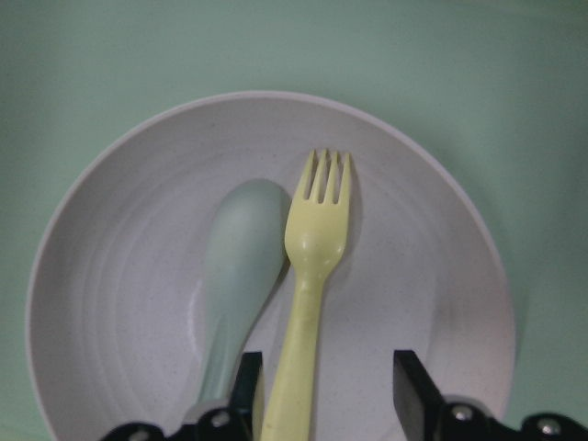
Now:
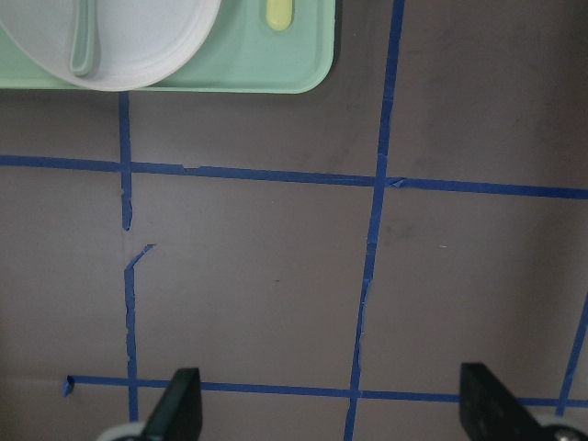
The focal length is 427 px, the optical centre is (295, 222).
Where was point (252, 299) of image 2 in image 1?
out of view
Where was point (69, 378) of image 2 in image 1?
out of view
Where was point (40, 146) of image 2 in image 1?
out of view
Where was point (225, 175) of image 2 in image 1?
out of view
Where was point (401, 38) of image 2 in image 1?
out of view
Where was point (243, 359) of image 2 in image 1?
out of view
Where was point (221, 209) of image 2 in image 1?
out of view
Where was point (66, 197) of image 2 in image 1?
out of view
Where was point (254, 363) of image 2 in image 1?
out of view
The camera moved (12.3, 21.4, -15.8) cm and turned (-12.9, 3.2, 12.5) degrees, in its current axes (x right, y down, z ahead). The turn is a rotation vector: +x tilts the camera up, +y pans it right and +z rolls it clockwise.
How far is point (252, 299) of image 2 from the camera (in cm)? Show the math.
In image 1: out of view, so can't triangulate
Depth by eye ≈ 44.7 cm
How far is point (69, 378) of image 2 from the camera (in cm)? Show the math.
In image 1: out of view, so can't triangulate
Depth by eye ≈ 47.0 cm
